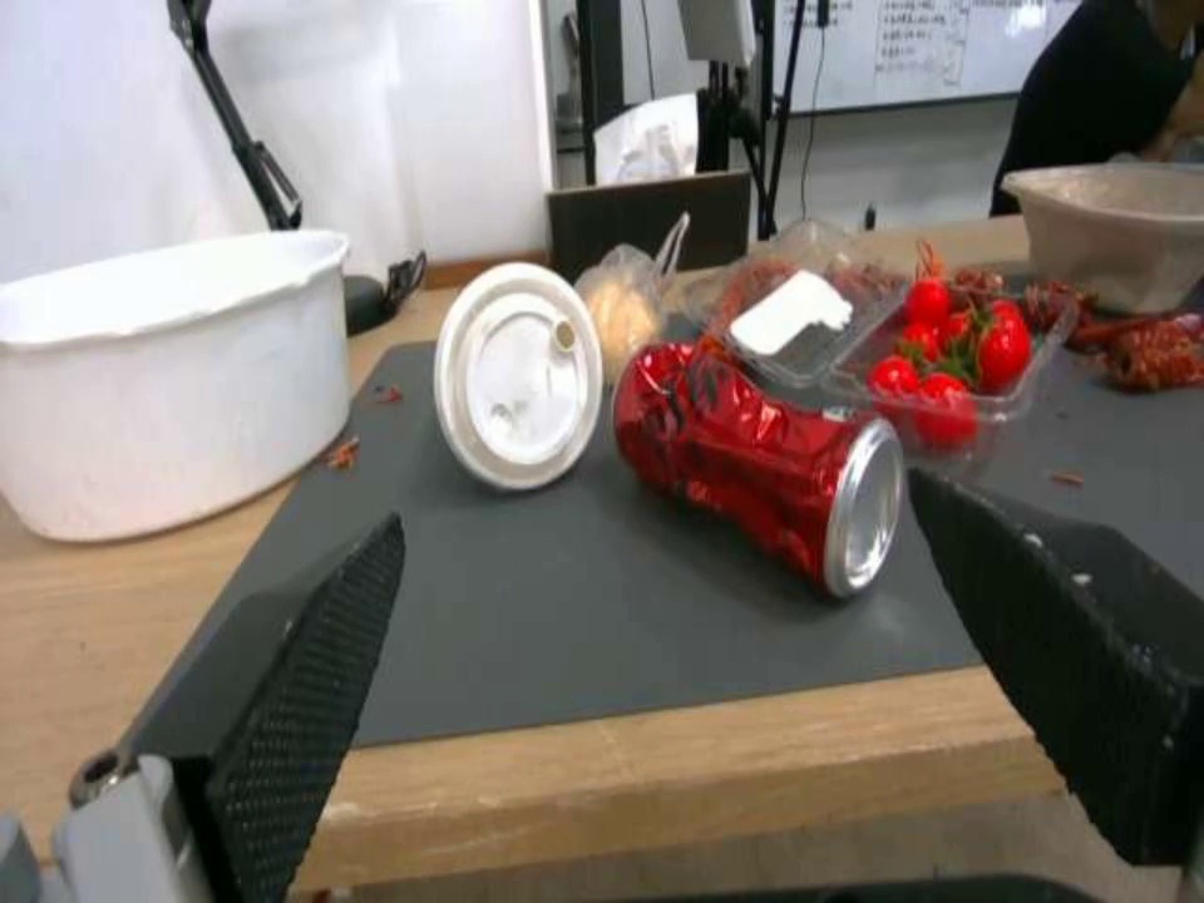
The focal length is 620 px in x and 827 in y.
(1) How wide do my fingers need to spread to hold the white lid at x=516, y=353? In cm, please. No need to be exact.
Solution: ~9 cm
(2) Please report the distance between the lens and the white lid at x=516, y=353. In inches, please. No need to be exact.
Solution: ~12 in
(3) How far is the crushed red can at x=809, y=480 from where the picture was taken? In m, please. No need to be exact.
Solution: ~0.23 m
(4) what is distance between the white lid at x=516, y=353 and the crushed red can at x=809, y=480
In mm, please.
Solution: ~154 mm
